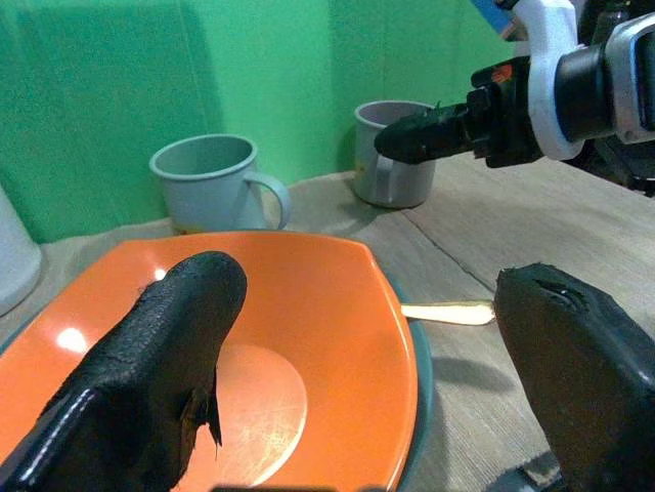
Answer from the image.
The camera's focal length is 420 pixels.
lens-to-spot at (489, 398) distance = 234 millimetres
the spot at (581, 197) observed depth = 423 millimetres
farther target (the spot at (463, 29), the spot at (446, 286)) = the spot at (463, 29)
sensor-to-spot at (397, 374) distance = 182 millimetres
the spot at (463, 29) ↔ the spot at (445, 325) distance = 329 millimetres
